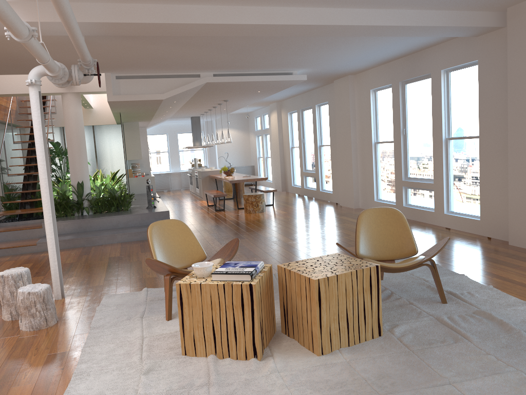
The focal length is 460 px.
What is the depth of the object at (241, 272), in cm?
315.7
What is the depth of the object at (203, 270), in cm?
317.2
